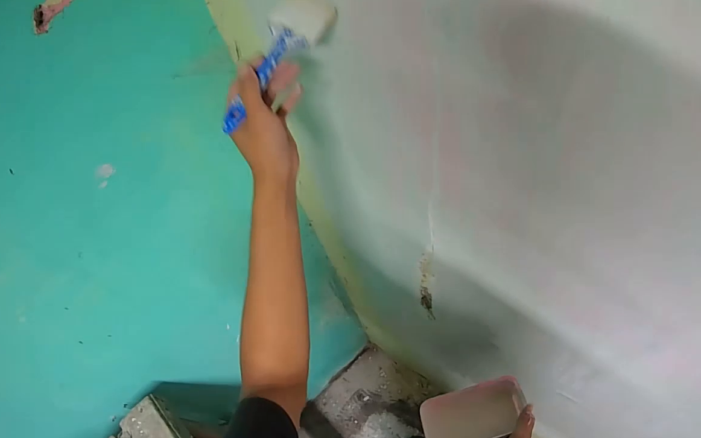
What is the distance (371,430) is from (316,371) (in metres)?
0.384

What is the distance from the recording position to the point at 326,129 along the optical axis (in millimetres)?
590

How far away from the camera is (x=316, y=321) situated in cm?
118.0

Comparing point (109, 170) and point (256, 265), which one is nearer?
point (256, 265)

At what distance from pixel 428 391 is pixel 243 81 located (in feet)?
4.841

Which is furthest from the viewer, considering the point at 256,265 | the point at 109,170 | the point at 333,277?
the point at 333,277

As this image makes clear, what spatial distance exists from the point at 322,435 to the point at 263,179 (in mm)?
1442

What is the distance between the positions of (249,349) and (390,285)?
579mm

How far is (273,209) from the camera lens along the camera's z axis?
1.278 ft

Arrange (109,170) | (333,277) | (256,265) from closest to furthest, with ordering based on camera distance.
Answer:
(256,265) → (109,170) → (333,277)

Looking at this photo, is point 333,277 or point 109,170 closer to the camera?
point 109,170

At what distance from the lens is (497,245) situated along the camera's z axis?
51.8 cm

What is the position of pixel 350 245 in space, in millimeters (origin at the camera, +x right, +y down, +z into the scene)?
(1, 65, 916)

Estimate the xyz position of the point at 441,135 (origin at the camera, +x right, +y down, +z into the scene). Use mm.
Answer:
(109, -101, 431)

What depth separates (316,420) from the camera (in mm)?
1498

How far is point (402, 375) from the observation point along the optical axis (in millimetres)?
1550

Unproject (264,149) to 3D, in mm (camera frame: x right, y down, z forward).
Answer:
(-89, -74, 377)

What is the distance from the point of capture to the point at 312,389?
143.4cm

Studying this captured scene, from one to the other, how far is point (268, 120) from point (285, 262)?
15.3cm

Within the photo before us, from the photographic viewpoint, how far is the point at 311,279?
1063 millimetres

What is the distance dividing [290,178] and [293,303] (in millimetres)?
138

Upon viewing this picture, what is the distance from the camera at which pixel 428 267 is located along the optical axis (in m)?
0.714
